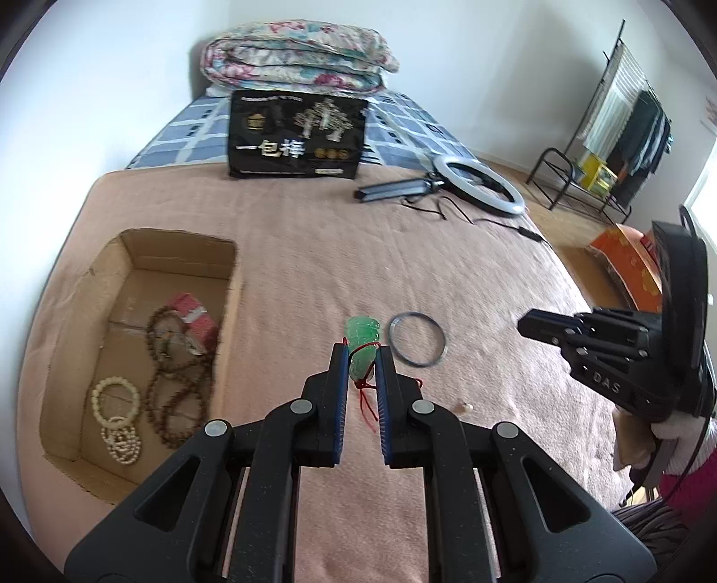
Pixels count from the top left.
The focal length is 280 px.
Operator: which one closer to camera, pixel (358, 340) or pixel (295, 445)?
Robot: pixel (295, 445)
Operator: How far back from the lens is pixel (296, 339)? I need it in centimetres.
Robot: About 27.4 cm from the camera.
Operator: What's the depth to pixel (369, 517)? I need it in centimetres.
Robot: Pixel (369, 517) sits about 17.7 cm away.
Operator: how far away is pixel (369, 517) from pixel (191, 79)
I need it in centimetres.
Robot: ~123.6 cm
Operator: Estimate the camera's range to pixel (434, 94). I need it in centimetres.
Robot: Somewhere near 135.4 cm.
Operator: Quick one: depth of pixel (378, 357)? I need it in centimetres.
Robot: Roughly 11.2 cm.
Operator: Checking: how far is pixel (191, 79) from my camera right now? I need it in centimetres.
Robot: About 66.2 cm from the camera.
